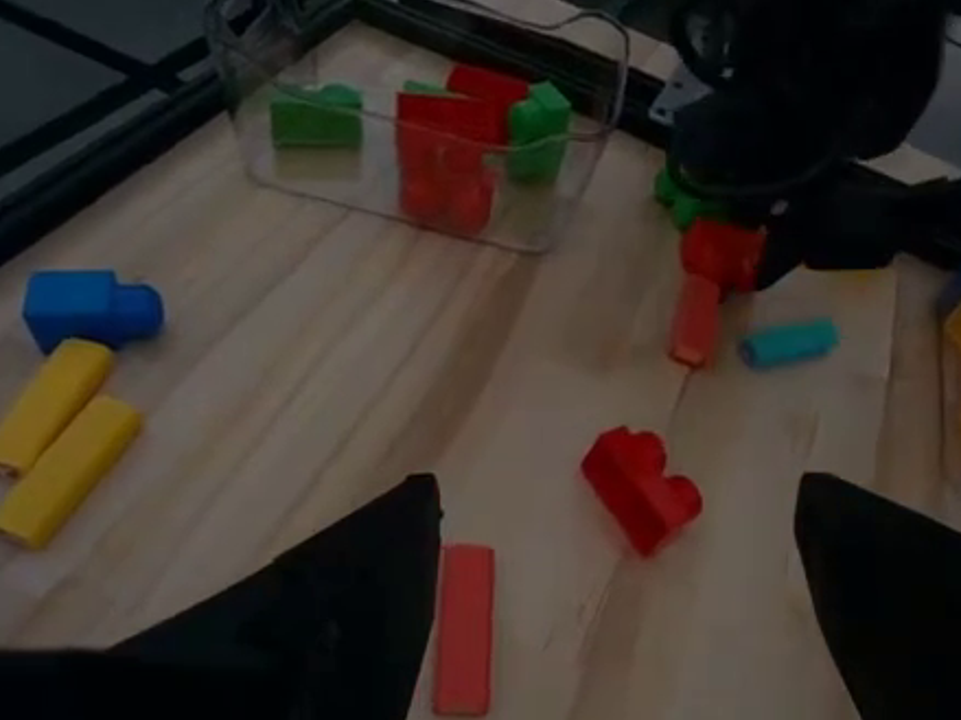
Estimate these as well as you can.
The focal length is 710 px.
Can you estimate how wide the red block actually is, in centimeters? No need to be exact. Roughly 4cm
I want to know how far the red block at (x=642, y=486) is from the red bar at (x=462, y=624). (in centimeters) No need to be exact. Roughly 11cm
Estimate the actual length of the red block. (in centimeters) No need to be exact. Roughly 6cm
